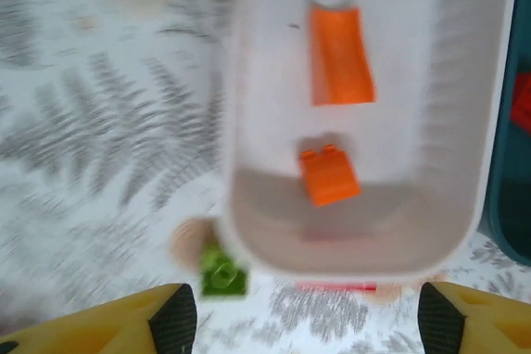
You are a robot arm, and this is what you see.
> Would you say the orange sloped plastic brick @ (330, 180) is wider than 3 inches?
No.
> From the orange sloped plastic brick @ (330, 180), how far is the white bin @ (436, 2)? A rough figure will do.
6 inches.
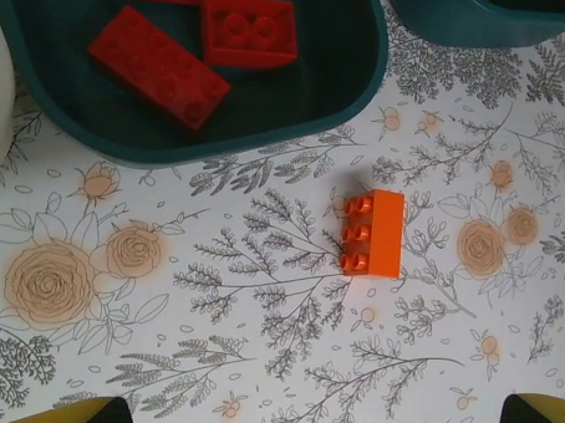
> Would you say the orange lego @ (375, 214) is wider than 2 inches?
No.
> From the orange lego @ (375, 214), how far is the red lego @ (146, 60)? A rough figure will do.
6 inches.
